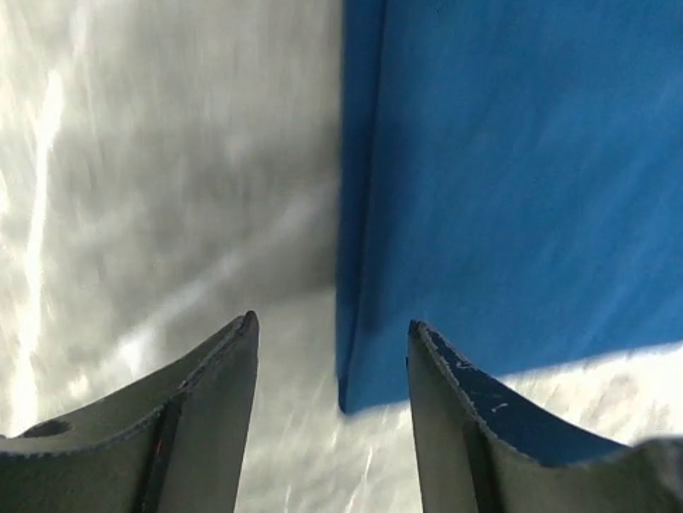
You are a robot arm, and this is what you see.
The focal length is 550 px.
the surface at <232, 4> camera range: 12.6 centimetres
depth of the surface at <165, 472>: 7.9 centimetres
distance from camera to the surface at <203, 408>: 9.7 centimetres
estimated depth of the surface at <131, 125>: 13.0 centimetres
